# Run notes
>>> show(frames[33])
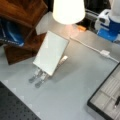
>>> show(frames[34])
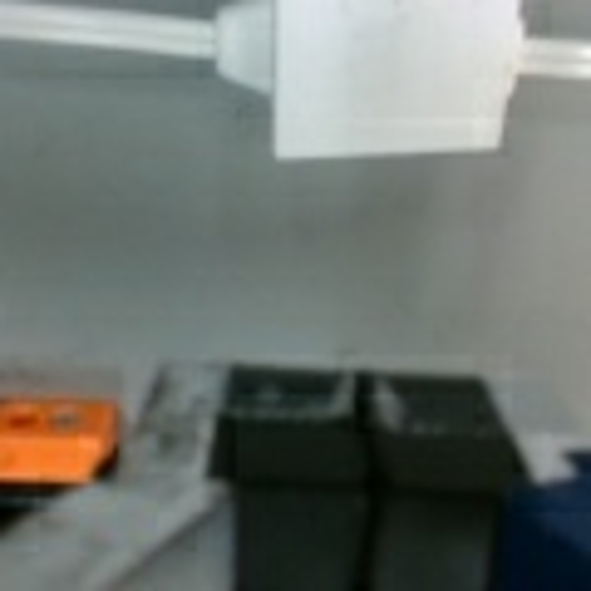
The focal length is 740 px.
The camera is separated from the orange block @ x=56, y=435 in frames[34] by 0.18 meters.
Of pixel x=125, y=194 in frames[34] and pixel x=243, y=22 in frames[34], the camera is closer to pixel x=243, y=22 in frames[34].
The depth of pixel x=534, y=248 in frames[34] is 0.18 meters.
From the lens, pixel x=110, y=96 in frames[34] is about 0.16 meters away.
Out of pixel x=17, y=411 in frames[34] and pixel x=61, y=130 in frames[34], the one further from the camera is pixel x=17, y=411 in frames[34].
